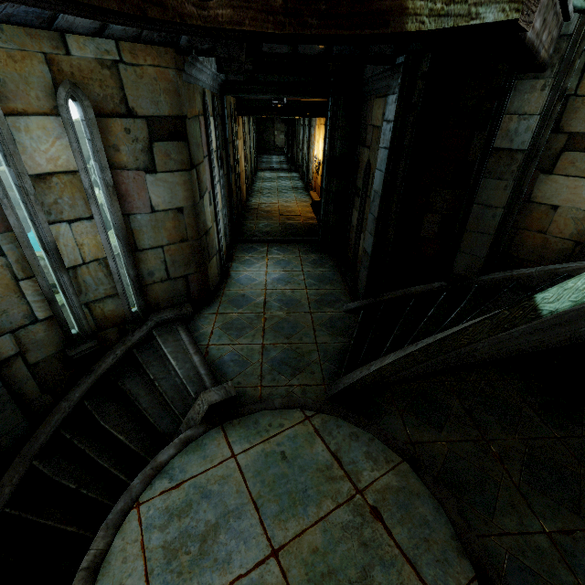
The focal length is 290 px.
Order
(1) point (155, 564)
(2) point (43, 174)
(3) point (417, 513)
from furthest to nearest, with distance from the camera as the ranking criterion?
(2) point (43, 174) → (3) point (417, 513) → (1) point (155, 564)

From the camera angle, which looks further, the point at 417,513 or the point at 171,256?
the point at 171,256

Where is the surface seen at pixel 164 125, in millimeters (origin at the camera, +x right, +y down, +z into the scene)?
(-1866, -2442, 4281)

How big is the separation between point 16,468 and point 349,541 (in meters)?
4.77

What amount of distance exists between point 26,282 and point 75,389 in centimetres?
192

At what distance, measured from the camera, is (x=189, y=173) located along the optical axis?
4754 mm

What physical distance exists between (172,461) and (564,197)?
5808mm

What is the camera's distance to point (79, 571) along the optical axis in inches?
97.9

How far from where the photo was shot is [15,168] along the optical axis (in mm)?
3498

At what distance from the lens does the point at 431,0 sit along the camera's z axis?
5.71ft

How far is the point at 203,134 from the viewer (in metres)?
5.25

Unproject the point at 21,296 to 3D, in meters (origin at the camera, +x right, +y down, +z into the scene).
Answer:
(-3.67, 0.06, 3.96)

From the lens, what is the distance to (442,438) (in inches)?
143

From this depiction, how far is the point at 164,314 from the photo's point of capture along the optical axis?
5.36 metres

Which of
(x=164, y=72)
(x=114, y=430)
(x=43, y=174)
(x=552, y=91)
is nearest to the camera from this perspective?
(x=552, y=91)

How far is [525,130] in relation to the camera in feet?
11.6

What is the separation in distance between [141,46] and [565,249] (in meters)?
6.17

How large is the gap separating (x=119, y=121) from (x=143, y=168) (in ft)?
2.07

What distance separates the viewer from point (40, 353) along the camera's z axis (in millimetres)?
4359

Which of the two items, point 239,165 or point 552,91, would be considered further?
point 239,165

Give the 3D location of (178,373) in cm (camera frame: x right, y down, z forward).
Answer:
(-172, 122, 441)

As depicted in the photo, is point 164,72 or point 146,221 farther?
point 146,221

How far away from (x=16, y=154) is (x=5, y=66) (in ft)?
2.91
